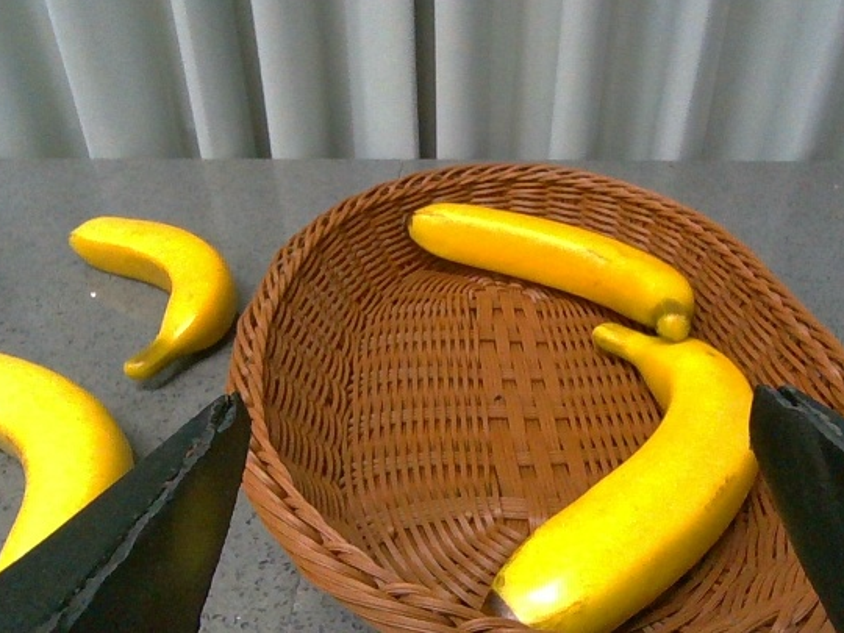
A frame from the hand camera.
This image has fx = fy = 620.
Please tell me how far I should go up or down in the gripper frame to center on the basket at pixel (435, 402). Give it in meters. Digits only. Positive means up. -0.149
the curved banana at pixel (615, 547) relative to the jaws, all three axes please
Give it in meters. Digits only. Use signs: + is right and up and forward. (+0.052, -0.111, +0.053)
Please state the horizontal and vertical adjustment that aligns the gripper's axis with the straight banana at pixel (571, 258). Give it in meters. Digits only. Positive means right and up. (+0.075, -0.112)
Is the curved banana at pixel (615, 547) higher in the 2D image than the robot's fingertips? no
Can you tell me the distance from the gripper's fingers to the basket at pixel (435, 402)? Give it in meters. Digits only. 0.221
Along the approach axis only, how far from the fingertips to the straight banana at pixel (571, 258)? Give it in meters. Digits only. 0.247
